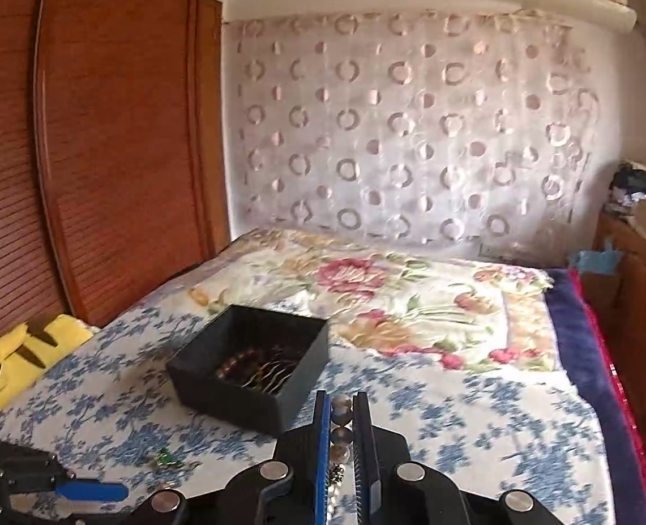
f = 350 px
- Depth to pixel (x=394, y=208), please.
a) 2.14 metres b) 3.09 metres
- a
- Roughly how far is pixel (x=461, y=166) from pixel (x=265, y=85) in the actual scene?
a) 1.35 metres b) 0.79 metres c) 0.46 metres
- a
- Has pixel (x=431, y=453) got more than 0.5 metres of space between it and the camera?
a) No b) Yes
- a
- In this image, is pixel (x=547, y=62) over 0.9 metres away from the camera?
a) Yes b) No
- a
